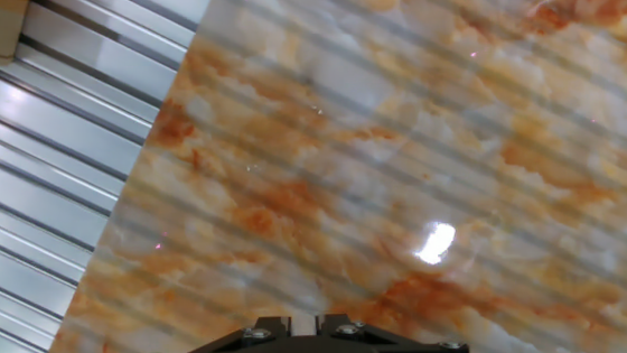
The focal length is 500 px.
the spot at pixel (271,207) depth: 500 millimetres
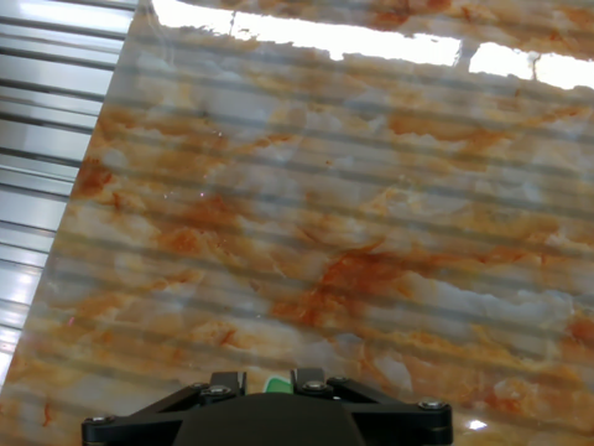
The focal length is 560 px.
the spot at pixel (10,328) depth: 548 millimetres
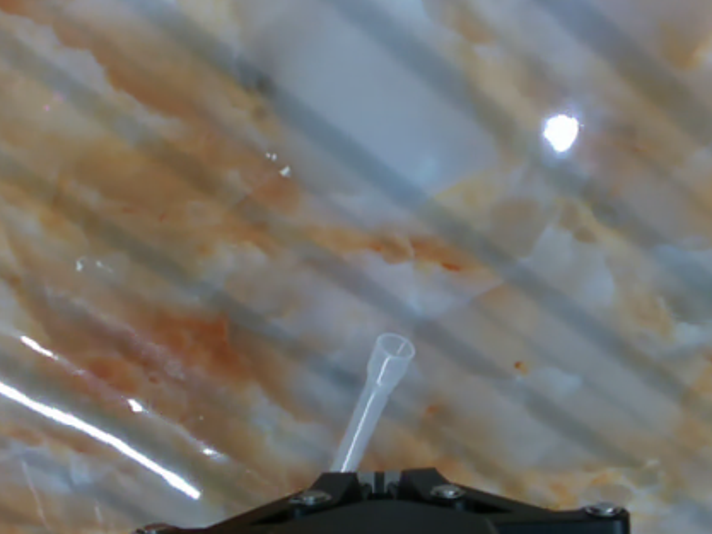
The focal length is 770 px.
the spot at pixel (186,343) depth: 311 millimetres
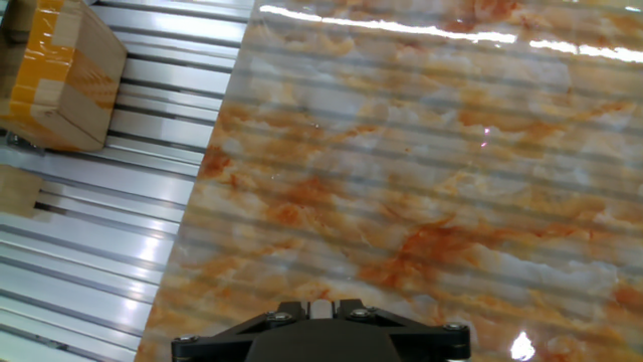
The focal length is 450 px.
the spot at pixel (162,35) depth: 670 millimetres
